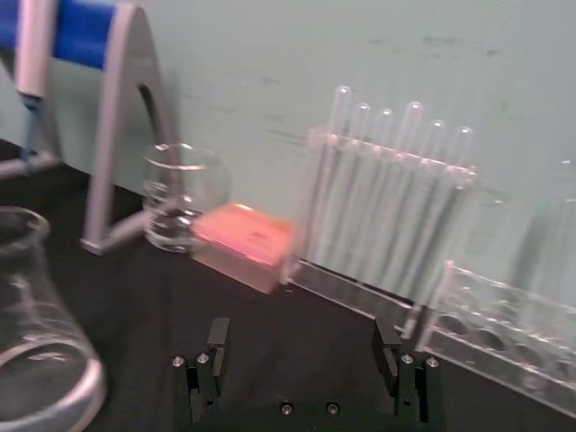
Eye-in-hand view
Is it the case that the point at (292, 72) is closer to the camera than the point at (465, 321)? nope
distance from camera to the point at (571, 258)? 35 cm
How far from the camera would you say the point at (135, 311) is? 35 cm
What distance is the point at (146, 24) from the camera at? 38 cm
